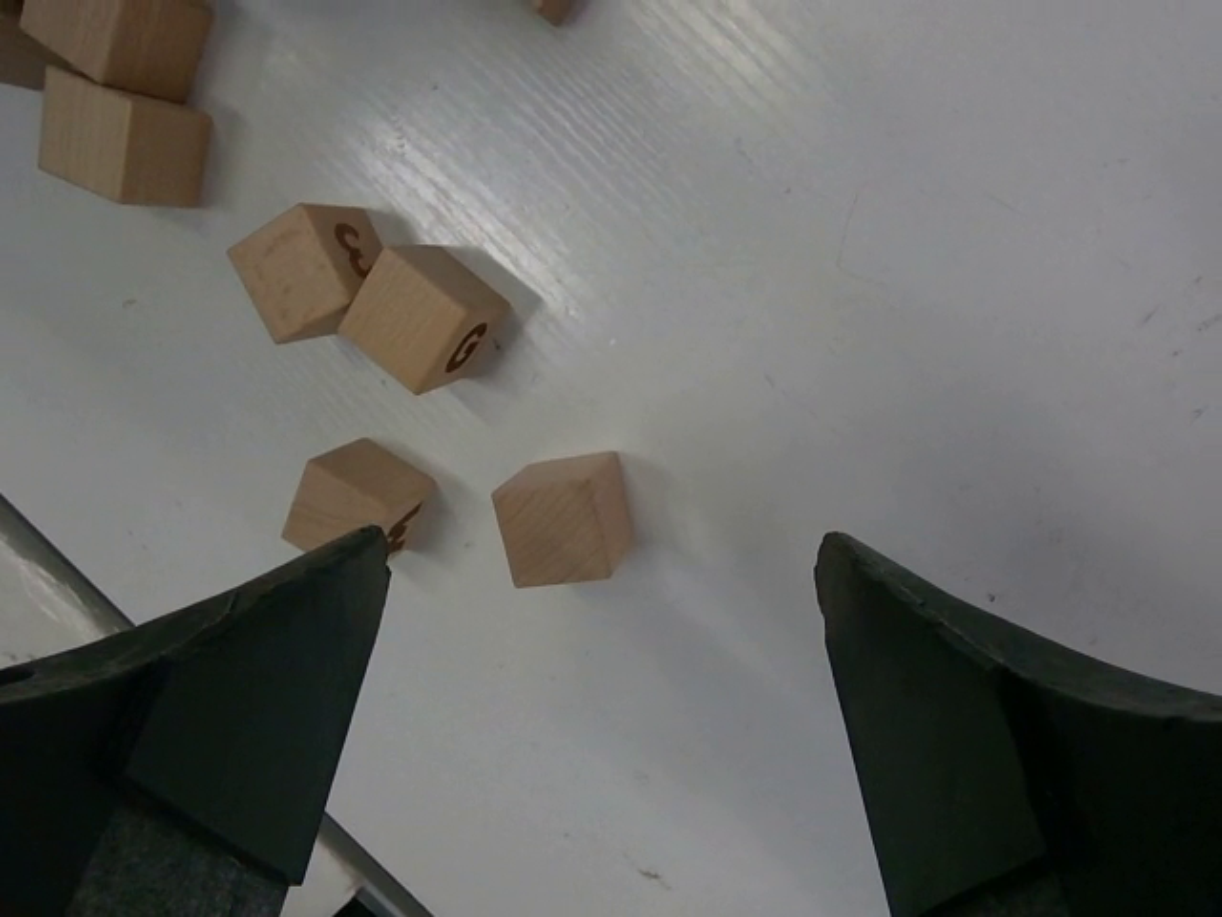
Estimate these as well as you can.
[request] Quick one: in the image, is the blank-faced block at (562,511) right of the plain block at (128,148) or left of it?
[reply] right
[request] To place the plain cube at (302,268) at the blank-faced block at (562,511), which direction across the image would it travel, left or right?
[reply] right
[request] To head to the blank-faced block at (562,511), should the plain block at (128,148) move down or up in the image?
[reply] down
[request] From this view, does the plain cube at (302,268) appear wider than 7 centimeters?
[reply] Nope
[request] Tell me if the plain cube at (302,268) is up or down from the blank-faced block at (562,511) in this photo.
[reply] up
